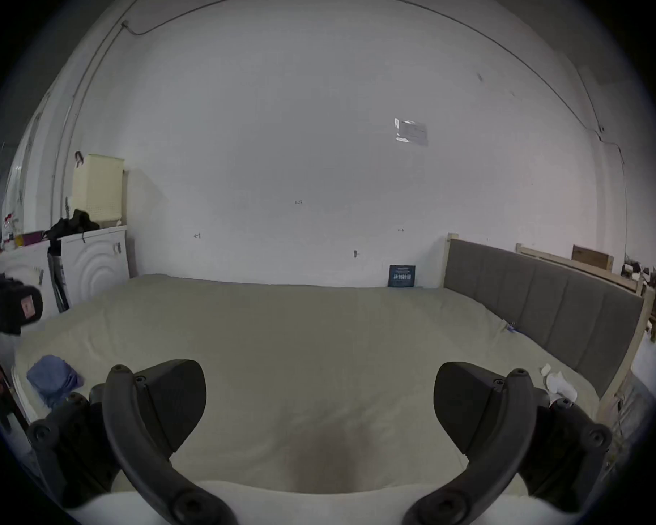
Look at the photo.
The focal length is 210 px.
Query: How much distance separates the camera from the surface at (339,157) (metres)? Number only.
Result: 1.074
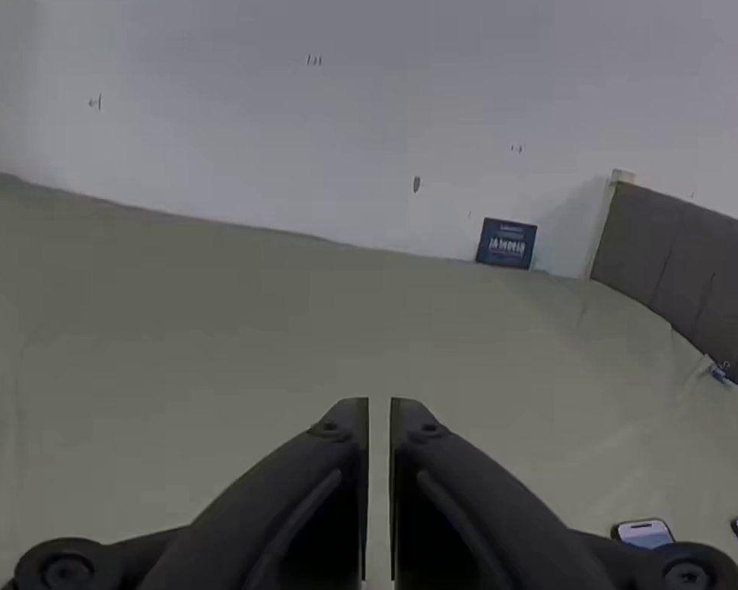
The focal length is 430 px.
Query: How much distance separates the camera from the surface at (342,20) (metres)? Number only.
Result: 0.978
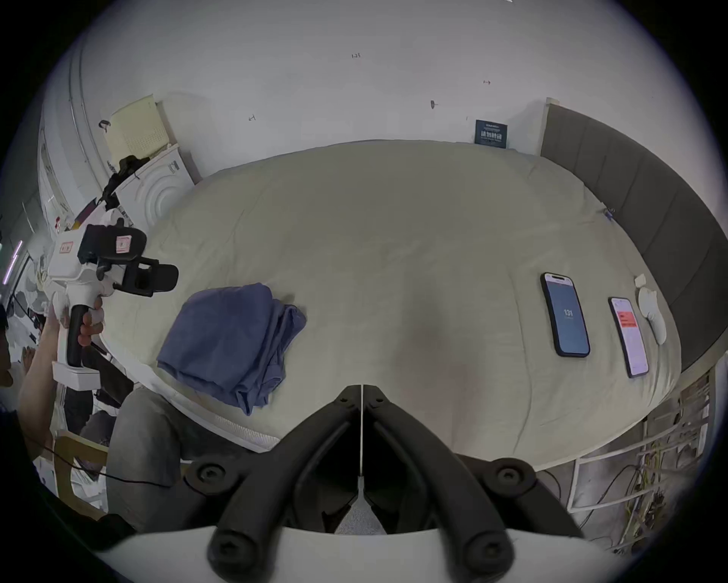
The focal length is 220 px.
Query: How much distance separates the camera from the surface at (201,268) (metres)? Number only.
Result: 0.410
